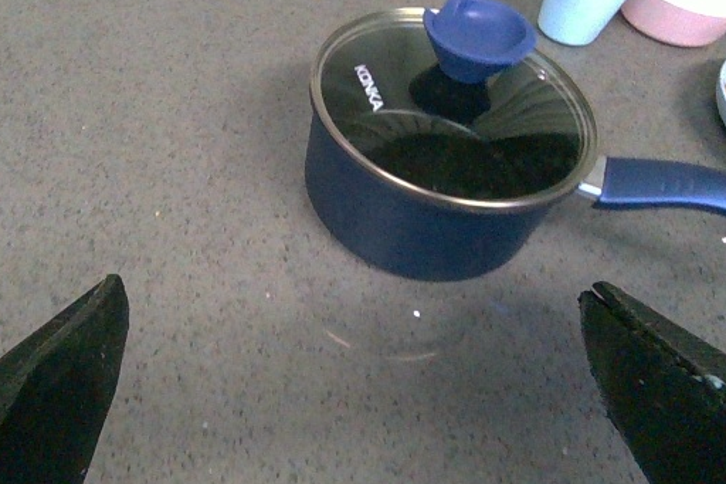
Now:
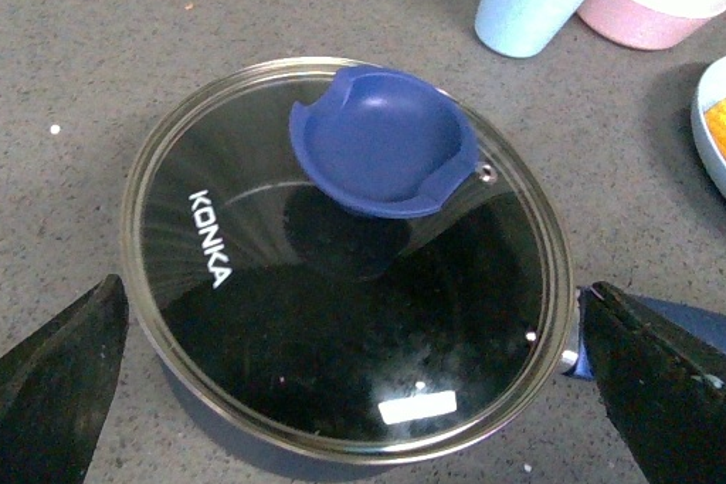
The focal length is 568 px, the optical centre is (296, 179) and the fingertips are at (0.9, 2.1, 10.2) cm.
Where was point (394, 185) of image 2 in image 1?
[486, 52]
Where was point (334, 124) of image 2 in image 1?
[449, 22]
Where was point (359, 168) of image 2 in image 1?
[465, 43]
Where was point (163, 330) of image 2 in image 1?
[340, 134]
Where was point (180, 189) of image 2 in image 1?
[348, 64]
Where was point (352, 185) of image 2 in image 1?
[461, 49]
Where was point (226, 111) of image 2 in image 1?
[369, 36]
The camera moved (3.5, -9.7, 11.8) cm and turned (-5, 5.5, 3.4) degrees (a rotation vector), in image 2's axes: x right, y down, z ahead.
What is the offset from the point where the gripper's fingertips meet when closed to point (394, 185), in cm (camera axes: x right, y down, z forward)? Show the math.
Match in image 1: (486, 52)
Lens distortion: small
With the camera's turn undone = (486, 52) rotated by (5, -5.5, -3.4) degrees = (422, -7)
Disparity in y = -7 - 185 = -192 px
Pixels from centre = -7 - 179 = -186 px
Depth = (focal length × move down - pixels from centre × move ahead) / disparity = (568 × (-9.7) - (-186) × 11.8) / (-192) = (-5509.6 - (-2194.8)) / (-192) = -3314.8 / (-192) = 17.3 cm
Right of the camera = (x - centre x) × depth / focal length = (394 - 296) × 17.3 / 568 = 3.0 cm
Down from the camera = (y - centre y) × depth / focal length = (185 - 179) × 17.3 / 568 = 0.2 cm
From the fingertips = (right, down, depth) - fingertips = (3.0, 0.2, 17.3) - (0.9, 2.1, 10.2) = (2.1, -1.9, 7.1) cm
Is that point where the fingertips would close? no
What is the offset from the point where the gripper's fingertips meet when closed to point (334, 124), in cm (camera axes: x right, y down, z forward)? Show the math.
Match in image 1: (449, 22)
Lens distortion: small
With the camera's turn undone = (449, 22) rotated by (5, -5.5, -3.4) degrees = (384, -36)
Disparity in y = -36 - 124 = -160 px
Pixels from centre = -36 - 179 = -215 px
Depth = (focal length × move down - pixels from centre × move ahead) / disparity = (568 × (-9.7) - (-215) × 11.8) / (-160) = (-5509.6 - (-2537)) / (-160) = -2972.6 / (-160) = 18.6 cm
Right of the camera = (x - centre x) × depth / focal length = (334 - 296) × 18.6 / 568 = 1.2 cm
Down from the camera = (y - centre y) × depth / focal length = (124 - 179) × 18.6 / 568 = -1.8 cm
From the fingertips = (right, down, depth) - fingertips = (1.2, -1.8, 18.6) - (0.9, 2.1, 10.2) = (0.3, -3.9, 8.4) cm
Is that point where the fingertips would close? no
